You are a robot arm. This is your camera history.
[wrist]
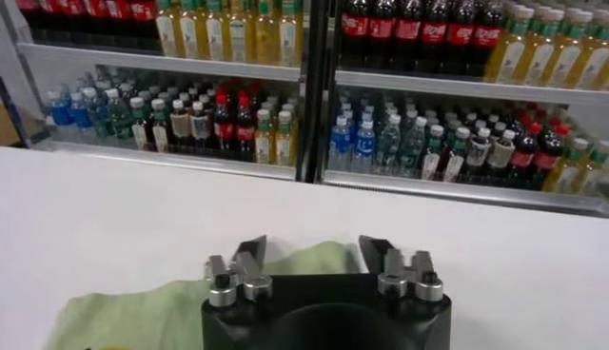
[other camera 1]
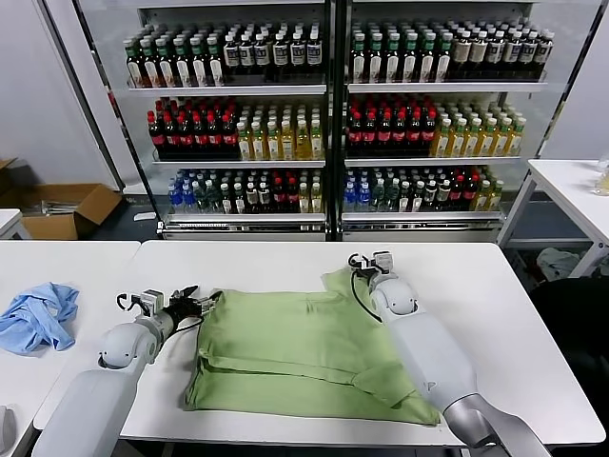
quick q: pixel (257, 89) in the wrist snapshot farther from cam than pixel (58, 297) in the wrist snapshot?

yes

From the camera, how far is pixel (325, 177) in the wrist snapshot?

1047 mm from the camera.

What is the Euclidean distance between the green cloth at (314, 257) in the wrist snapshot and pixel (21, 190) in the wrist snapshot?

Just about 247 mm.

